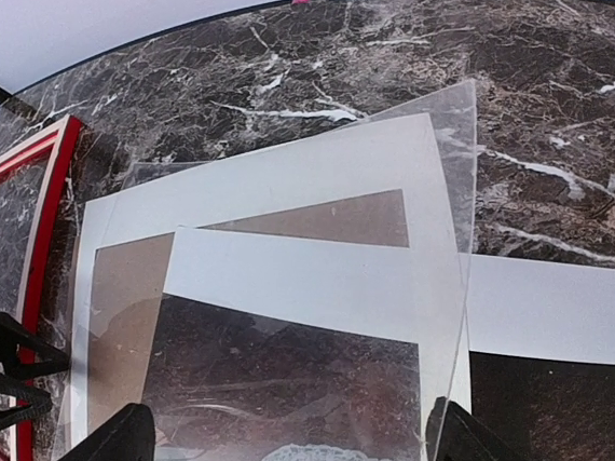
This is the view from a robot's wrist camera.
From the camera, how far is the spot at (5, 437) (mm)? 278 millimetres
Estimate the extra distance from the camera to the spot at (305, 54) compared with the spot at (452, 396). [mm] 111 millimetres
What depth would a depth sensor at the camera report for the spot at (301, 9) (mm)? 294 millimetres
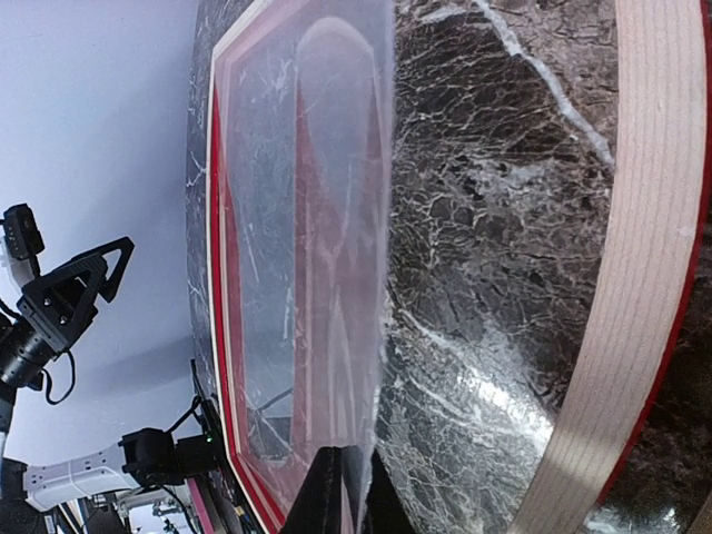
From the camera, how far is the spot at (348, 316) (mm)? 170 millimetres
Estimate the extra distance from the camera to the spot at (357, 181) compared with the spot at (591, 235). [mm] 79 millimetres
What depth would a depth sensor at the camera report for the spot at (248, 294) (mm)? 298 millimetres
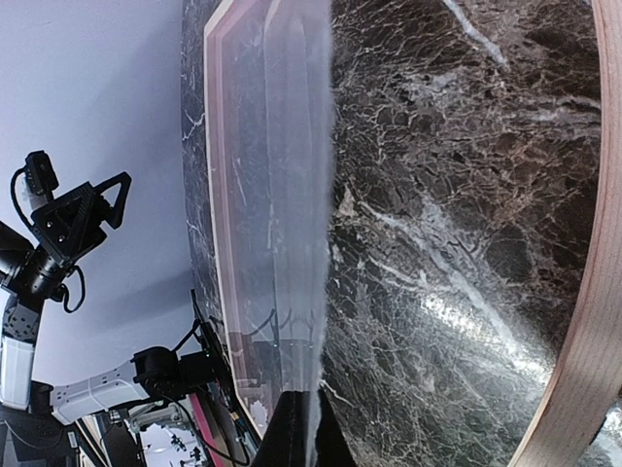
From the camera, how far is the spot at (544, 400) (mm)? 75 millimetres
What depth would a depth sensor at the camera report for the spot at (415, 98) (mm)? 110 millimetres
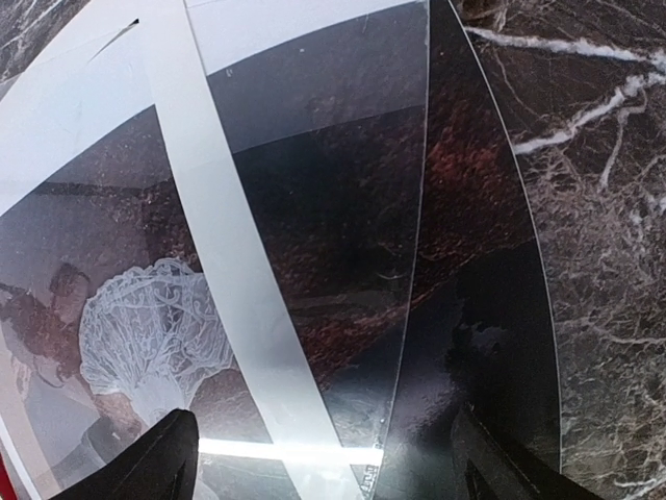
From the camera, how far is the spot at (303, 166) (mm)? 112 millimetres
What depth would a depth sensor at the camera report for the spot at (230, 456) (mm)? 123 millimetres
